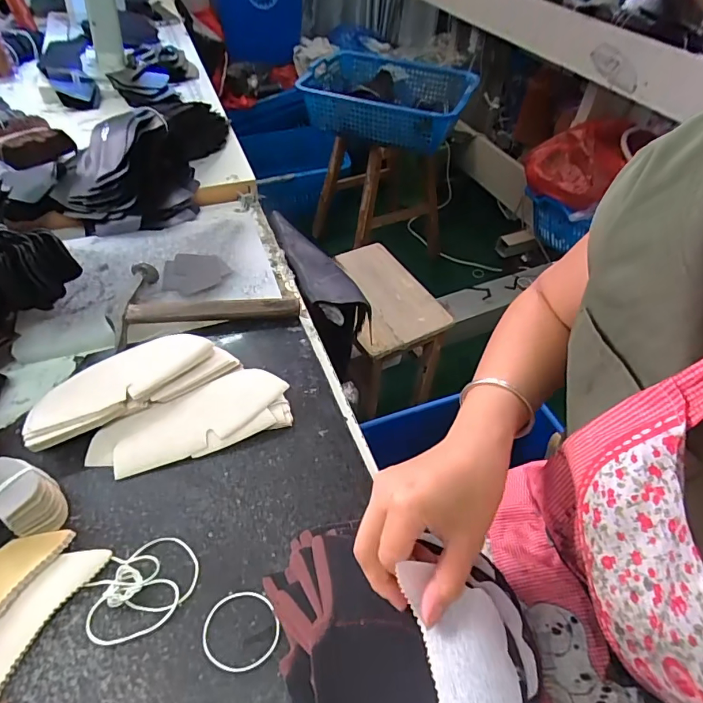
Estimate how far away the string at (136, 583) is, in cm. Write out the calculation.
Edge pixels: (86, 618), (200, 573)
True size: about 9.4 cm
Size in the image = sqrt((200 - 86)^2 + (618 - 573)^2) = 123 px
Focal length: about 460 px
Distance = focal length * true size / size in the image = 460 * 9.4 / 123 = 35.2 cm
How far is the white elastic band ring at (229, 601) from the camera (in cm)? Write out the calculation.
Edge pixels: (239, 591), (239, 674)
True size: about 6.0 cm
Size in the image = 674 - 591 = 83 px
Distance = focal length * true size / size in the image = 460 * 6.0 / 83 = 33.3 cm
